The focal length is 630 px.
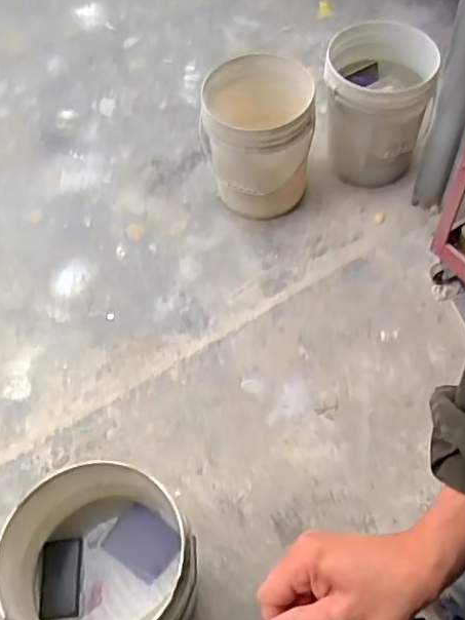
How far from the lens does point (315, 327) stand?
1.54m

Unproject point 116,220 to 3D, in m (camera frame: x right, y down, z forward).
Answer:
(-0.318, -0.248, 1.748)

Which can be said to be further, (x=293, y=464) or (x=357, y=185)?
(x=357, y=185)

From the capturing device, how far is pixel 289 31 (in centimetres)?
210.5

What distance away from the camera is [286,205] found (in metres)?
1.74

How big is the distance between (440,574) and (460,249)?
1.25 metres

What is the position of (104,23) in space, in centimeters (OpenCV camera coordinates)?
(-44.3, -99.3, 219.0)

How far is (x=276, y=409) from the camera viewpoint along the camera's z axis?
58.09 inches

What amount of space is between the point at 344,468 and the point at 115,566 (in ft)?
1.76

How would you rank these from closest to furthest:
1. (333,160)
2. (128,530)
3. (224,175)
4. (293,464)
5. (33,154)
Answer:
(128,530), (293,464), (224,175), (333,160), (33,154)

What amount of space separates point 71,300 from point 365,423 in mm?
801

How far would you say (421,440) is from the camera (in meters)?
1.46

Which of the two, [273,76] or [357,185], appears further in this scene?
[357,185]

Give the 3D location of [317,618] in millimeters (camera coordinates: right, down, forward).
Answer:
(53, 190, 392)

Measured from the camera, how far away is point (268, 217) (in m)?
1.75

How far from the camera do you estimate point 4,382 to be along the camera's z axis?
1.54m

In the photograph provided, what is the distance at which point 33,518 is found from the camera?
1.06 metres

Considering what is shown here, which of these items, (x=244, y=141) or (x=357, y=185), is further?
(x=357, y=185)

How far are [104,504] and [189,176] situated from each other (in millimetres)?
989

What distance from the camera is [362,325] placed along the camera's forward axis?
5.063 feet

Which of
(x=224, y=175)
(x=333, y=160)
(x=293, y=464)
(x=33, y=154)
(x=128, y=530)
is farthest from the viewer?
(x=33, y=154)

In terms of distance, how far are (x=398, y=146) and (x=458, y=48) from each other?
0.34 meters

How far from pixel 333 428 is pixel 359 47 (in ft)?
3.19
